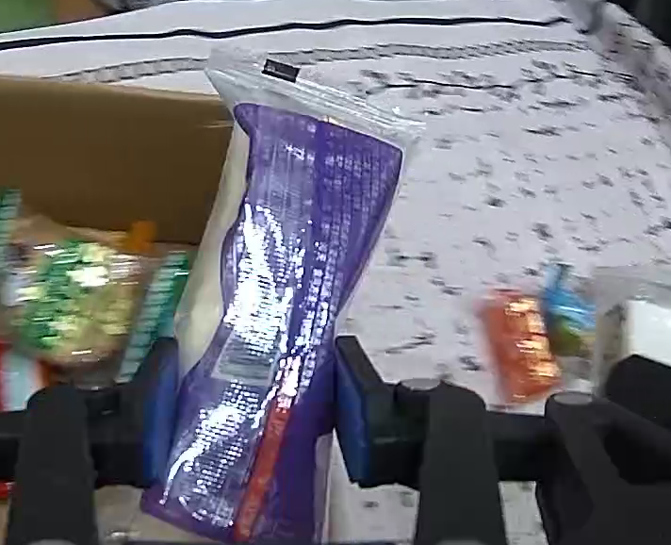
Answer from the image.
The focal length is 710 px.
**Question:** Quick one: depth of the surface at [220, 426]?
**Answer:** 13.0 cm

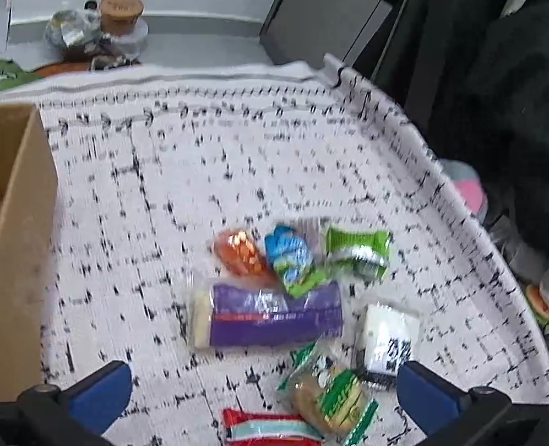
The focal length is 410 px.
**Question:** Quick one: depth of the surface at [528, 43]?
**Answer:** 36.5 cm

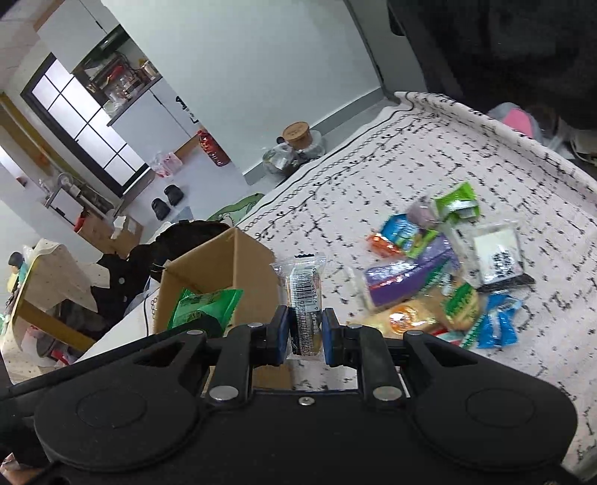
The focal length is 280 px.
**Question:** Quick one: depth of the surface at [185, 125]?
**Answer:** 216.4 cm

